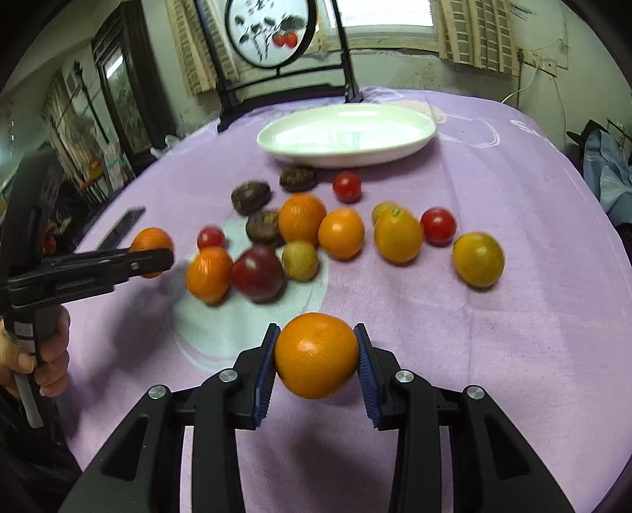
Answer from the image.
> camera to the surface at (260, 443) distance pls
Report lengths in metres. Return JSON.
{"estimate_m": 0.114}
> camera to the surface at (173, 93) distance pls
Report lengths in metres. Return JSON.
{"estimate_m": 1.099}
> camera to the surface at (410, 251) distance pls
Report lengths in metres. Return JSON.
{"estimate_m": 0.163}
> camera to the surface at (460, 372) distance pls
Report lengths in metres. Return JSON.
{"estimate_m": 0.118}
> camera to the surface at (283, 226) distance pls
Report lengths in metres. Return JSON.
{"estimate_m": 0.188}
